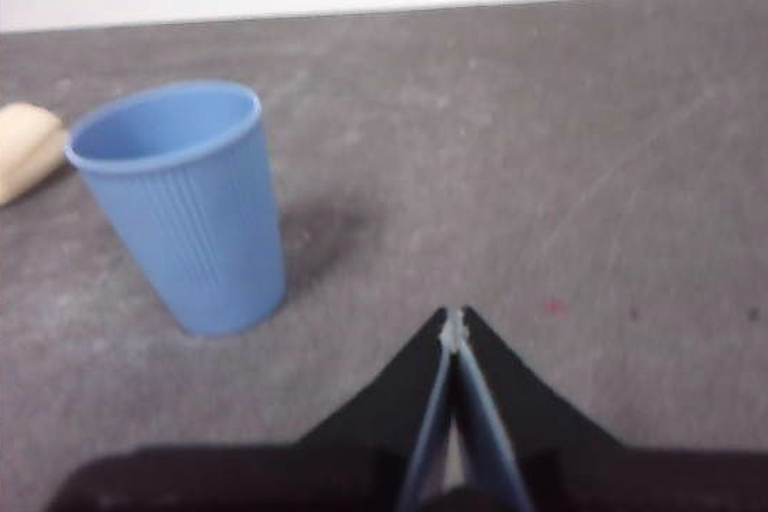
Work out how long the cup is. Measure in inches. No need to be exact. 5
